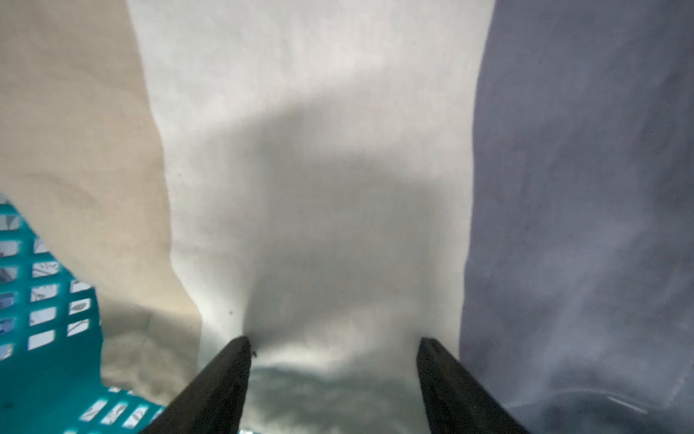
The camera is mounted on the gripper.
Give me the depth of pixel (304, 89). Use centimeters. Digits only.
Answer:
7.3
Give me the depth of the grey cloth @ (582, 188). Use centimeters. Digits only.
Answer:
8.4
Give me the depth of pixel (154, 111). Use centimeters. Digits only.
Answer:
7.8
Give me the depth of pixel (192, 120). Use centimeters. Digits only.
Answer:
7.7
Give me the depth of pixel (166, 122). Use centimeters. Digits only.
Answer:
8.3
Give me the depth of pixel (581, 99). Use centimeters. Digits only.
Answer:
7.7
